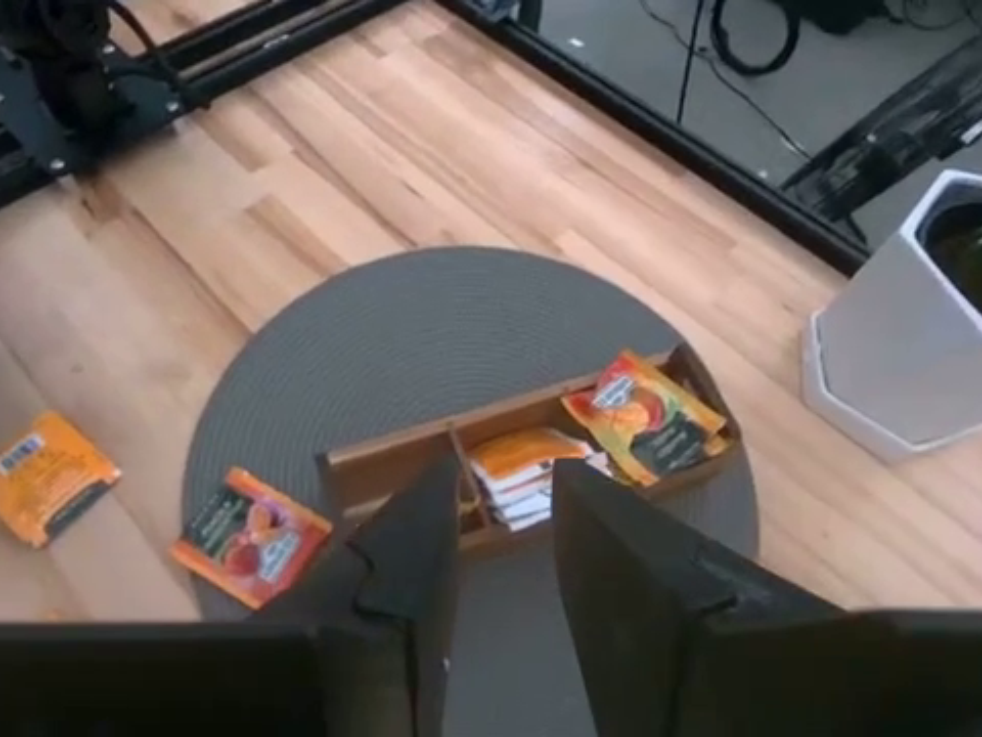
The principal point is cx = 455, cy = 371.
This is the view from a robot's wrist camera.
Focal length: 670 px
Assuming camera axes x right, y forward, z up, what's the position vector of the orange paper tea sachet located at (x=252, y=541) with respect to the gripper fingertips, in inches?
-5.2, 11.7, -3.3
